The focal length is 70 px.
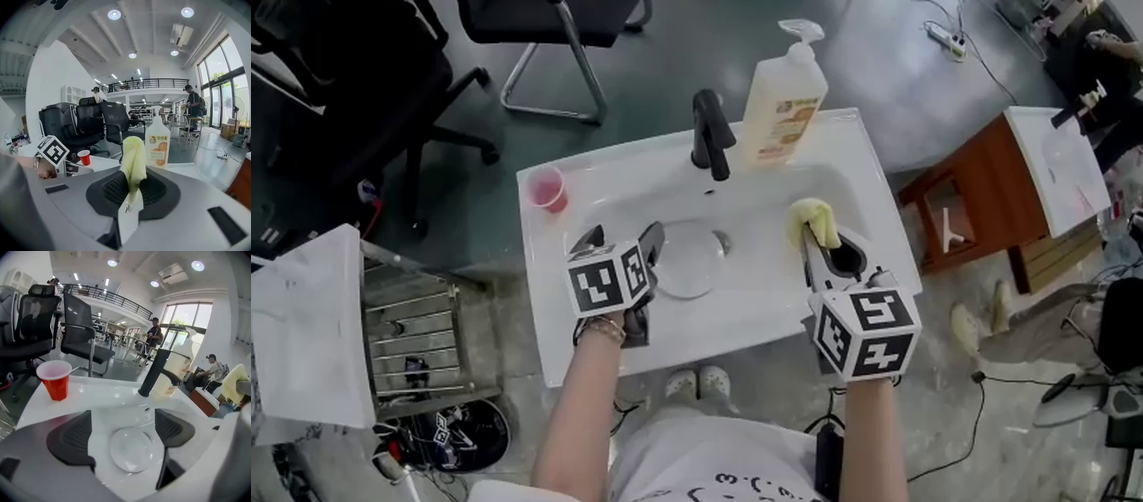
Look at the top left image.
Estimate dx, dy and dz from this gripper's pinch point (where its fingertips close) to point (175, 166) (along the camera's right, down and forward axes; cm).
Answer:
(24.5, 15.8, 19.4)

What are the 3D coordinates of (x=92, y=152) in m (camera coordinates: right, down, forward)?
(-0.622, 0.495, 1.288)

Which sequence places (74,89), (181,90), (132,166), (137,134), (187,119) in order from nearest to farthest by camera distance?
(132,166), (137,134), (187,119), (74,89), (181,90)

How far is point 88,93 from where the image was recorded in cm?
293.6

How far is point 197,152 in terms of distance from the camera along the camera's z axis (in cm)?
100.6

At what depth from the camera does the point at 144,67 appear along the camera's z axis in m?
5.025

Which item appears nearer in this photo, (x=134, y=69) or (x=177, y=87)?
(x=177, y=87)

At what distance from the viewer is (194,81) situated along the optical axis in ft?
10.945

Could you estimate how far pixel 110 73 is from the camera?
224.16 inches

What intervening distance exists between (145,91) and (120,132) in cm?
541.6

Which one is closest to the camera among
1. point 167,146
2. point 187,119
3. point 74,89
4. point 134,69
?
point 167,146

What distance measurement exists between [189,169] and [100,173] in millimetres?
422

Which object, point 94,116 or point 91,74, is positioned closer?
point 94,116

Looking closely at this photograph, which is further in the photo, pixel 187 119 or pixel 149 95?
pixel 149 95

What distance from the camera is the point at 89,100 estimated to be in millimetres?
1363

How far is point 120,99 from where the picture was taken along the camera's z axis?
6.361 metres

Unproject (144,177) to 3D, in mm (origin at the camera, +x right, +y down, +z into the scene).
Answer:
(20, 58, 70)

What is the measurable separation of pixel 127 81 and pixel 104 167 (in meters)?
6.503

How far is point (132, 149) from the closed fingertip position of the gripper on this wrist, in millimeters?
25

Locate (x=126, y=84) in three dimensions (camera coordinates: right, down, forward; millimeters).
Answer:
(-7, -3427, 5777)

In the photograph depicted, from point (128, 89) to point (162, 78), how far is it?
2853mm

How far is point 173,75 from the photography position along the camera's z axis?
4.392 meters

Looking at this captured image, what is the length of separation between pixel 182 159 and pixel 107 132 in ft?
4.271

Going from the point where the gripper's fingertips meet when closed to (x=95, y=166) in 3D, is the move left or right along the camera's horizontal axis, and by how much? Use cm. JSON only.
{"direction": "left", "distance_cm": 18.6}

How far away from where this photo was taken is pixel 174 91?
4.572m

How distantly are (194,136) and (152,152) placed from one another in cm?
230.6

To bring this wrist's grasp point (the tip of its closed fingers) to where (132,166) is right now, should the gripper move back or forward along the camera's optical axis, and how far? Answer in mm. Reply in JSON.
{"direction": "back", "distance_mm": 22}
